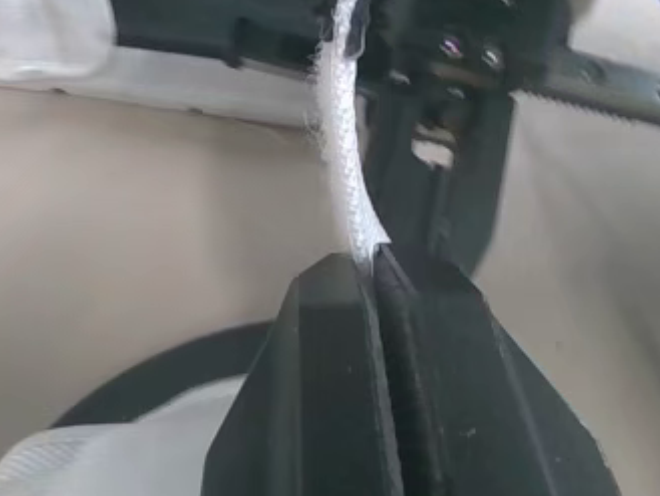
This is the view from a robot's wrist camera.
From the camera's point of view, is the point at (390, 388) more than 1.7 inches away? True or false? true
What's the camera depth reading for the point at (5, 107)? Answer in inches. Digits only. 10.7
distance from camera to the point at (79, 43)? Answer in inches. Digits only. 10.1
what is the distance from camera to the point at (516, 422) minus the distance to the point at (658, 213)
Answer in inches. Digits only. -8.8
